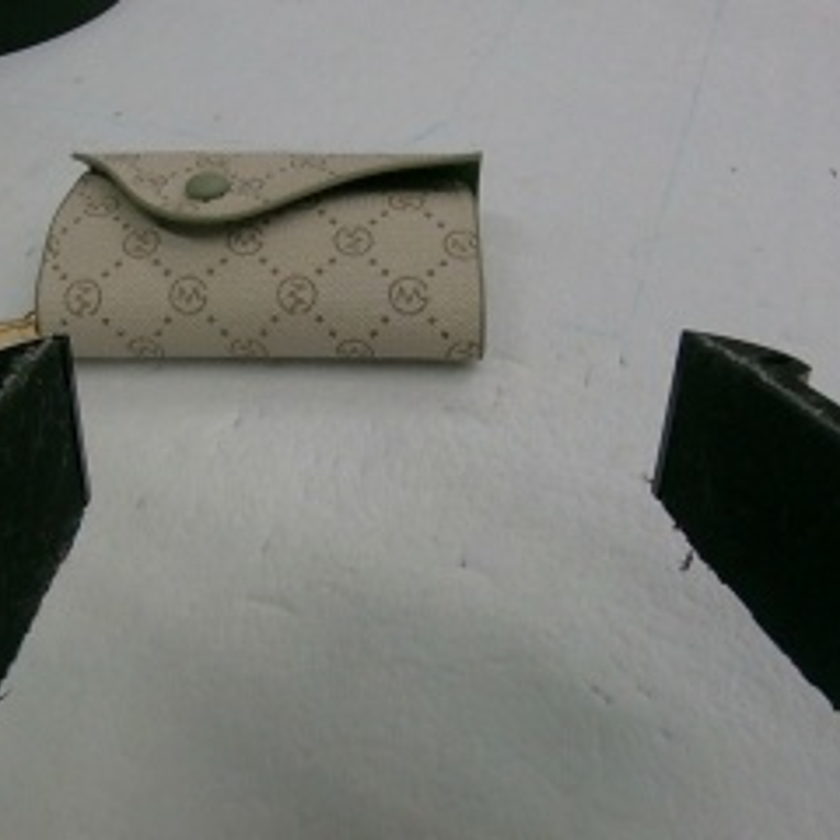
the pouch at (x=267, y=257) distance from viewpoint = 167 millimetres
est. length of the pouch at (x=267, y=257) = 99 millimetres
